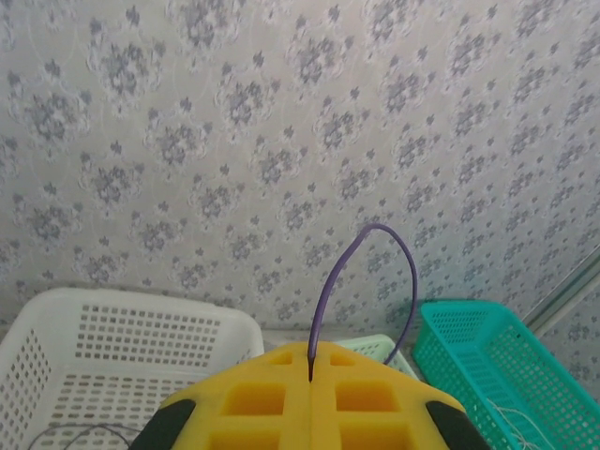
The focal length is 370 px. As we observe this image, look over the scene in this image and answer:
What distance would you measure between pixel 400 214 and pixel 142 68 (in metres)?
0.39

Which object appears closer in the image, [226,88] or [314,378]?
[314,378]

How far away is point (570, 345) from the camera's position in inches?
33.09

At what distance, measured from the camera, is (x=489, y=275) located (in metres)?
0.74

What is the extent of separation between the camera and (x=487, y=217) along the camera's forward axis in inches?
24.55

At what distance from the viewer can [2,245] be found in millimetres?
416

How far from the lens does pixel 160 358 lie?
0.48 metres

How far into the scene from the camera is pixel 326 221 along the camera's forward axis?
52.8cm

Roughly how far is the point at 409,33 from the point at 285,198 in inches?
9.35

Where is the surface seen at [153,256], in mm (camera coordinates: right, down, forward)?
(-199, 41, 483)

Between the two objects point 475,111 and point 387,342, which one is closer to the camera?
point 475,111

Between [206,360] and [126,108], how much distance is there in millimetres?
334

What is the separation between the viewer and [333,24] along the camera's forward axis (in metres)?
0.37

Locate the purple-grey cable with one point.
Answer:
(336, 274)

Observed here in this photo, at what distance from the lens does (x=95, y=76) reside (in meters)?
0.34

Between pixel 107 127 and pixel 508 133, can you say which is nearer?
pixel 107 127

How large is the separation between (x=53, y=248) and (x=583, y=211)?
0.87m

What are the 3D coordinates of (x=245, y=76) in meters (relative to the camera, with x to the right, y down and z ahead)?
(-0.061, -0.152, 0.374)
